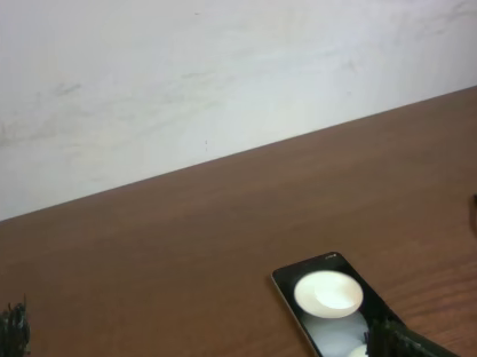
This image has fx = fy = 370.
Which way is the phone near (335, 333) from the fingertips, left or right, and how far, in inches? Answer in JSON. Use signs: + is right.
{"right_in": 4.0}

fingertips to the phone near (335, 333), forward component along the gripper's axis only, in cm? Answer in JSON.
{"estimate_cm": 14.2}

